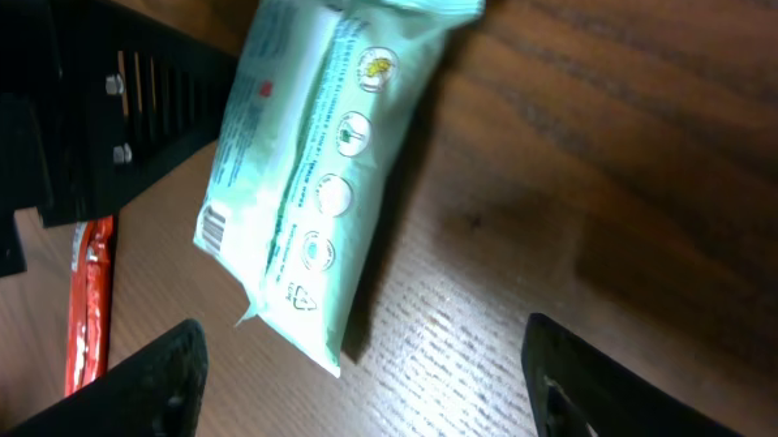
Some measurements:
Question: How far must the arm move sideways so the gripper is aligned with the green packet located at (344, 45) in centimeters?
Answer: Left by 0.4 centimetres.

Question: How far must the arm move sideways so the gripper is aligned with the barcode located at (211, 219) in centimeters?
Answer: Left by 5.2 centimetres.

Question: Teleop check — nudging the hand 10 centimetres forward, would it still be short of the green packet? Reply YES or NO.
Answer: NO.

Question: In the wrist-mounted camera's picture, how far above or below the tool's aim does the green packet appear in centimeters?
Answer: Up by 6.1 centimetres.

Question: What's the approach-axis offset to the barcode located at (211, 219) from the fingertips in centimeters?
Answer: Roughly 6.2 centimetres.

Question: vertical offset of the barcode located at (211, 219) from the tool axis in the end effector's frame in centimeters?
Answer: Up by 0.2 centimetres.

